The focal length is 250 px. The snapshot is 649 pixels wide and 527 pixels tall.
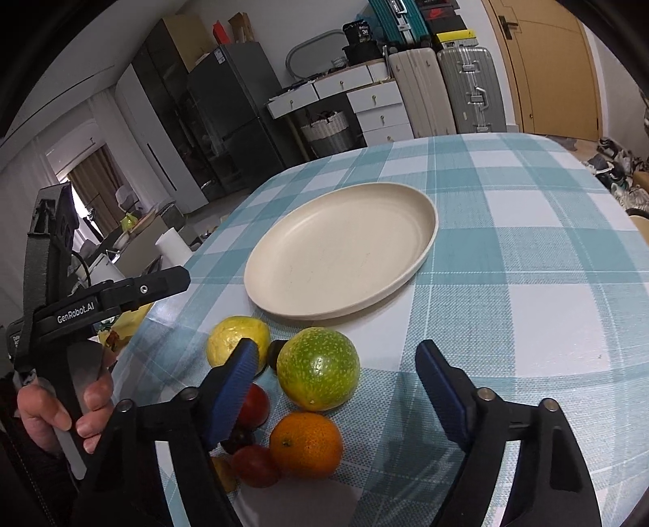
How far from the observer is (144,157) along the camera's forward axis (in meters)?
2.21

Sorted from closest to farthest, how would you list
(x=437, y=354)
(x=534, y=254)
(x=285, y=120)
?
(x=437, y=354), (x=534, y=254), (x=285, y=120)

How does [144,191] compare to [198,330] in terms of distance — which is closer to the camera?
[198,330]

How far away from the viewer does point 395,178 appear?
1.114 feet

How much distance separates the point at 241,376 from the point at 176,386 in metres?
0.18

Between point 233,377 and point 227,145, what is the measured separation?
236.9 centimetres

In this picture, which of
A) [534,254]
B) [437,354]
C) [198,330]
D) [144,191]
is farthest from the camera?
[144,191]

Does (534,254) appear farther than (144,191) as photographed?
No

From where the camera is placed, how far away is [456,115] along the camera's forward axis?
45.75 inches

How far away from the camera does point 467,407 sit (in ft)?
0.21

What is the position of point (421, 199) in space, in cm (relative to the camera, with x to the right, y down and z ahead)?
(8.3, -8.0, 22.5)

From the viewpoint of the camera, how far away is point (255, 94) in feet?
4.88

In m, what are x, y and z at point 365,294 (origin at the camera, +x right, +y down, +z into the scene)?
(0.023, 0.010, 0.196)

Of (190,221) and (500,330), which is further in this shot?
(190,221)

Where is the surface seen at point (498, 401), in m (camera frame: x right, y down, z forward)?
(0.052, 0.039, 0.061)

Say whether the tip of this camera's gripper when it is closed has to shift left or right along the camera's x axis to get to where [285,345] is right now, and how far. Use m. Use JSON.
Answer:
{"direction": "left", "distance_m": 0.030}

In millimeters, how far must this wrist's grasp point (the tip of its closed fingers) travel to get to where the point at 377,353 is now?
42

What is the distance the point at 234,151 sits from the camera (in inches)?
74.26

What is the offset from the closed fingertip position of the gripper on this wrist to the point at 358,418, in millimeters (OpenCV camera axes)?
(12, 45, 2)

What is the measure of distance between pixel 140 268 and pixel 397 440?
130.2 centimetres

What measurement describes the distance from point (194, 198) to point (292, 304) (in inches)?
123.73

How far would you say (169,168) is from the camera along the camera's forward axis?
2302mm

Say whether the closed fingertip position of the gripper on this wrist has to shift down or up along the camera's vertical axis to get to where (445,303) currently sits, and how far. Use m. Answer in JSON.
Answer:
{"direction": "up", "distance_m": 0.021}

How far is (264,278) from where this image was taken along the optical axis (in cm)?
25.3

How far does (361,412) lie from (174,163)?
320.3cm

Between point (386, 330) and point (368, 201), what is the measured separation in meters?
0.18

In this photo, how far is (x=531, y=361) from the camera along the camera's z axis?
0.11 m
